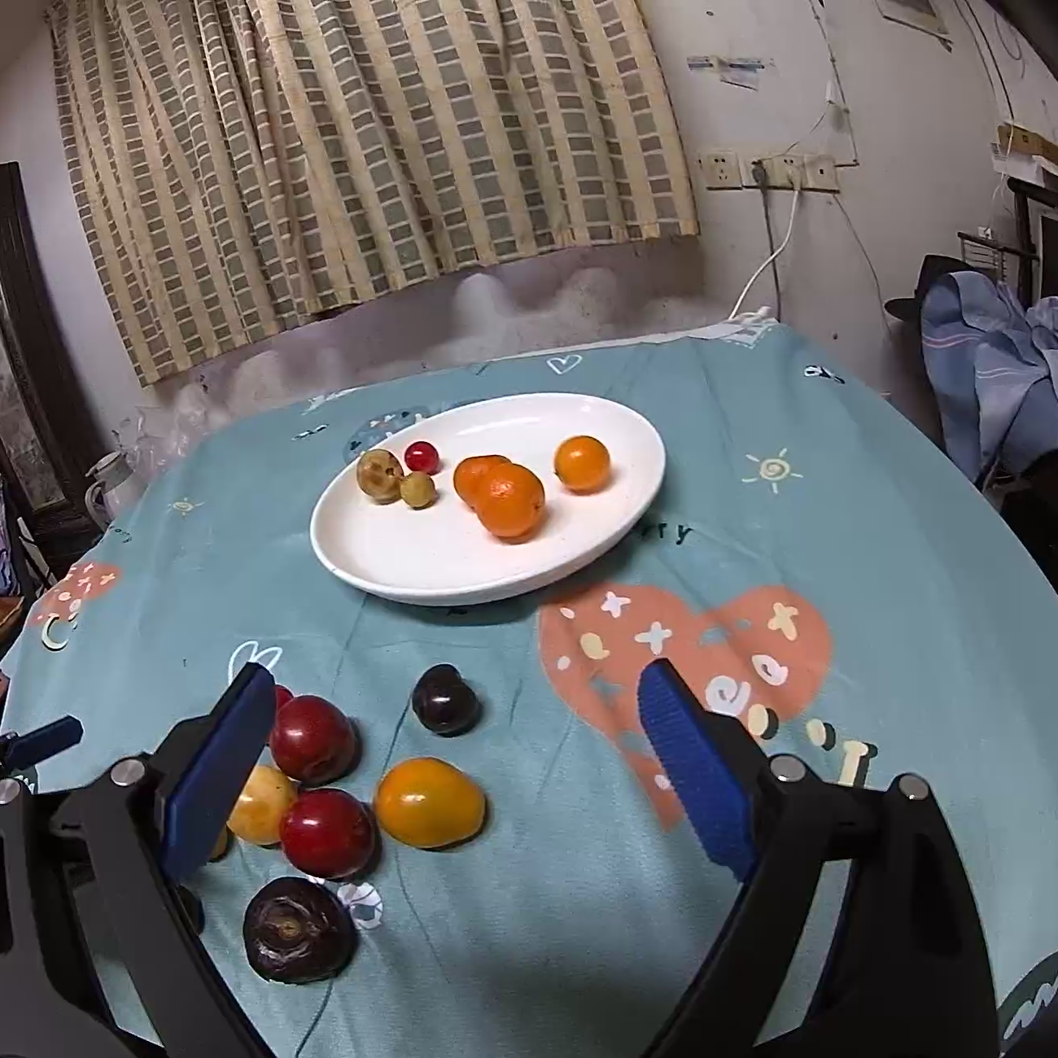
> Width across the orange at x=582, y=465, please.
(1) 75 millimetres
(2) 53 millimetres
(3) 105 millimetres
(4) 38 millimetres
(4)
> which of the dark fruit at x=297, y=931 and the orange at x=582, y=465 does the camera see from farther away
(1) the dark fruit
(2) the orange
(2)
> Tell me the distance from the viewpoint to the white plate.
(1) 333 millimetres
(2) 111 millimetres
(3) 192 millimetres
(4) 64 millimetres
(1)
